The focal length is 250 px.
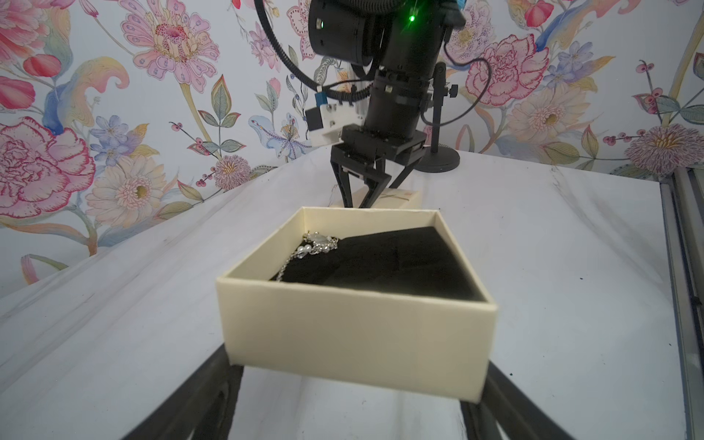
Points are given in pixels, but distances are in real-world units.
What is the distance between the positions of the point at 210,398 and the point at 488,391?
0.08 meters

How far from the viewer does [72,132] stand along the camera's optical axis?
0.40 m

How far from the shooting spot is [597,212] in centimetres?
36.9

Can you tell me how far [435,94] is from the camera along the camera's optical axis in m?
0.49

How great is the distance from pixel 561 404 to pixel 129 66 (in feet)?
2.31

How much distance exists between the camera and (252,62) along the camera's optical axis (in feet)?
1.87

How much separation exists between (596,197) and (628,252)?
12.5 centimetres

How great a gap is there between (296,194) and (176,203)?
0.26 m

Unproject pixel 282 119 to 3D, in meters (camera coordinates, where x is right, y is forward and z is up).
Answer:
(-0.178, 0.662, 0.239)

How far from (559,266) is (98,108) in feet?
2.36

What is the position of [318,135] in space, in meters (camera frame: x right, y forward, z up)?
(-0.037, 0.299, 0.089)

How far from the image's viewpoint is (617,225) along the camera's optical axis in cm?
34.2

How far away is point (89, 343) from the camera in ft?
0.96

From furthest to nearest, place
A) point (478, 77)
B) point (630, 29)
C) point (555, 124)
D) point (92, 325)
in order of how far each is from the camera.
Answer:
point (478, 77) > point (555, 124) > point (630, 29) > point (92, 325)

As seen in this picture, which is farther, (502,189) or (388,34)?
(502,189)

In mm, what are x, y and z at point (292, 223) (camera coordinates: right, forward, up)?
(-30, 132, -4)

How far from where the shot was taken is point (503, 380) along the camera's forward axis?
73 mm

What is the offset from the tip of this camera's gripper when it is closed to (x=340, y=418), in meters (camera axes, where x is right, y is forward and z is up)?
(-0.007, 0.110, -0.108)

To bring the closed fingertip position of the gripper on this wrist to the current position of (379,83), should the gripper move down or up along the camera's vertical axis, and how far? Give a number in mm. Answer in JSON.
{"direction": "up", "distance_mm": 166}

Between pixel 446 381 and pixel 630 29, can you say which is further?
pixel 630 29

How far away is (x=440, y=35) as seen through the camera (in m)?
0.21

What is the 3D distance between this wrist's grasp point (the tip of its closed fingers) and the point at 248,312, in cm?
4.3

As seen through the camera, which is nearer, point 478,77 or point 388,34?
point 388,34

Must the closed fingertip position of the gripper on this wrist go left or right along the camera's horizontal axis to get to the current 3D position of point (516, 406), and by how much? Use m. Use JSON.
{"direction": "right", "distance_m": 0.043}

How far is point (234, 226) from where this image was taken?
0.46 metres

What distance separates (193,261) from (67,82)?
32.1 centimetres

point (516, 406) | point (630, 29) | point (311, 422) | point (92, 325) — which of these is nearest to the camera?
point (516, 406)
